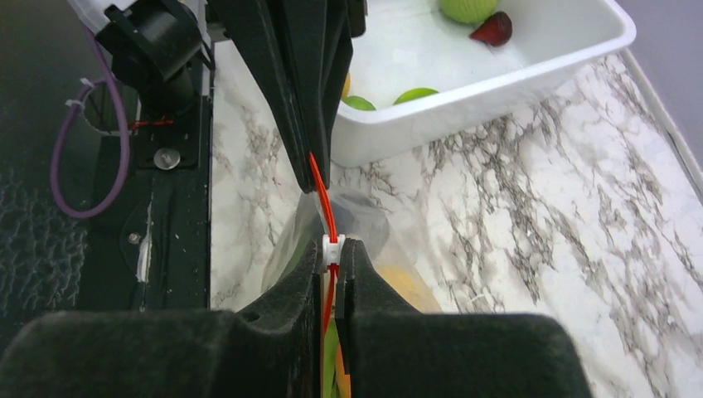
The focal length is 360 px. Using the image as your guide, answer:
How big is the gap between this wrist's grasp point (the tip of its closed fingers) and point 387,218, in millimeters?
303

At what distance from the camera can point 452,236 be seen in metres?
0.452

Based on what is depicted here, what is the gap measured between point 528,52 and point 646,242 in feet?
1.090

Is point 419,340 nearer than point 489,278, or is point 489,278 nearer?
point 419,340

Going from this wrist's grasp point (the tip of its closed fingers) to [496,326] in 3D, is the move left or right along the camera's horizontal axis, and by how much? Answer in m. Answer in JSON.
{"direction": "right", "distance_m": 0.020}

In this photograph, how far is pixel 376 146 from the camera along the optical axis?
1.339 ft

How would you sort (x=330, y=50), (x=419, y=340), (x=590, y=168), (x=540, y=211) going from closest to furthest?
(x=419, y=340)
(x=330, y=50)
(x=540, y=211)
(x=590, y=168)

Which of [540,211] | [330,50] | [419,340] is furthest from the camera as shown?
[540,211]

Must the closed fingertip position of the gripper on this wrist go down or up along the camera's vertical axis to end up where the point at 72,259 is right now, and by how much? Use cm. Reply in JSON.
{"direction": "down", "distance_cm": 4.2}

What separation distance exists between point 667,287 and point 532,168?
231mm

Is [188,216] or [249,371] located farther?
[188,216]

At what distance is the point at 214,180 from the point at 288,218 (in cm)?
10.3

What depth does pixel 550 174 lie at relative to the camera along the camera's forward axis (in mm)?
515

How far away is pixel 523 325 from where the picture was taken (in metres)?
0.033

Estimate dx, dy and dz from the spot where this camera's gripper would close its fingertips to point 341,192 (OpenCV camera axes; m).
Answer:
(-0.008, -0.029, 0.293)

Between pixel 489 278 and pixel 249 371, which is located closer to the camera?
pixel 249 371

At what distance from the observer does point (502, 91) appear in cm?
40.3

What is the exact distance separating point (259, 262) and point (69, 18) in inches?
17.42

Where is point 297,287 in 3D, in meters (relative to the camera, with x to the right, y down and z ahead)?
(-0.014, 0.022, 0.091)

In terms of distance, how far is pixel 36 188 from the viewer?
39.5cm

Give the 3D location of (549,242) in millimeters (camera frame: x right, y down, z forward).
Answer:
(256, 54, 469)

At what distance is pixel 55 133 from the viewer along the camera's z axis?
0.424m

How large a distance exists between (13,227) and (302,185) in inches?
15.98

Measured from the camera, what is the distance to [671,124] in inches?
23.51

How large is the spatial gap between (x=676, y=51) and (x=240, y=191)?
0.738 meters

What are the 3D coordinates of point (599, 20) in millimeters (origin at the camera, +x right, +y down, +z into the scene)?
(321, -237, 463)

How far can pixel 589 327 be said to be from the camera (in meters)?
0.432
